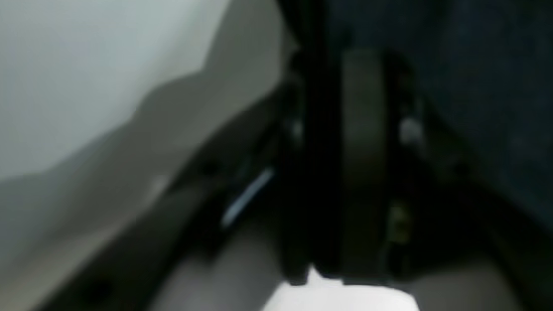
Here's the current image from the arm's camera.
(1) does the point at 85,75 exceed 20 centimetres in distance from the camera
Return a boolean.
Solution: False
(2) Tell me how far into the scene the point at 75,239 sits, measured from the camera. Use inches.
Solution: Roughly 4.5 inches.
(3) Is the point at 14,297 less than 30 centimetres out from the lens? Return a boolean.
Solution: True
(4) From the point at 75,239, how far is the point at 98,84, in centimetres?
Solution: Roughly 3.1 centimetres.
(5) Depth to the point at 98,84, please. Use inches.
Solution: Roughly 4.3 inches.
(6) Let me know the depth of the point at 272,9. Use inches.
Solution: Roughly 4.5 inches.
